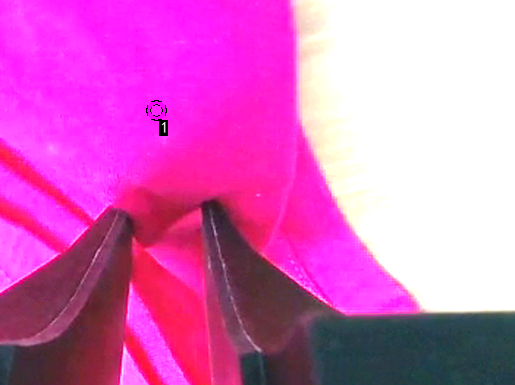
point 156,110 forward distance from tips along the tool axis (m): 0.010
